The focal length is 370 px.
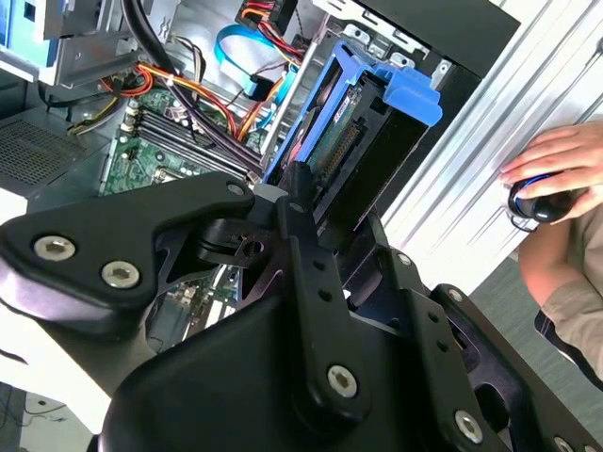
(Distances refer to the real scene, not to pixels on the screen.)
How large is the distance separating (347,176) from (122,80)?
32.8 cm

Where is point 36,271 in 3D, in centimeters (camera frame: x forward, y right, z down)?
(6.1, -4.4, 0.8)

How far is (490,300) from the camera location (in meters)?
1.657

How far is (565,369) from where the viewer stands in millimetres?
1873

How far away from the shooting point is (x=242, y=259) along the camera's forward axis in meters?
0.110

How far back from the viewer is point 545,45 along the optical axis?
1.240 feet

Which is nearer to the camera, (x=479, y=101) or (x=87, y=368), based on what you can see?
(x=87, y=368)

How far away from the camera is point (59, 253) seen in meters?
0.066

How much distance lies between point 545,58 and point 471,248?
238 millimetres

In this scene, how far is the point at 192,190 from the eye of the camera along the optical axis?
100 millimetres

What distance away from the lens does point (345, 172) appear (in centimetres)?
13.0

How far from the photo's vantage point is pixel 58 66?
25.0cm

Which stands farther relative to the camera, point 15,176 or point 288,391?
point 15,176

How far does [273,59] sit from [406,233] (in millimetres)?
271

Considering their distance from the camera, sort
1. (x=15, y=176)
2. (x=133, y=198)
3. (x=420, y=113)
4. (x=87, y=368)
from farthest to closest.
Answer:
1. (x=15, y=176)
2. (x=420, y=113)
3. (x=133, y=198)
4. (x=87, y=368)

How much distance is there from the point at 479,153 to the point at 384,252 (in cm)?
37.2

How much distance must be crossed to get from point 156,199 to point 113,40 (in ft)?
0.946

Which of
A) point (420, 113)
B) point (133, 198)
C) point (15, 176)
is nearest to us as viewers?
point (133, 198)

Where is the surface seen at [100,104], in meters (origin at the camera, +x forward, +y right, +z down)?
(0.402, -0.218, -0.129)

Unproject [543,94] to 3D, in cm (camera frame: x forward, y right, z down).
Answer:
(40.1, 26.4, -14.1)

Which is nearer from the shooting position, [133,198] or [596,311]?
[133,198]

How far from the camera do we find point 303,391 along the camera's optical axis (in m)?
0.063

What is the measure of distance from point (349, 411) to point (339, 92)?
118 mm
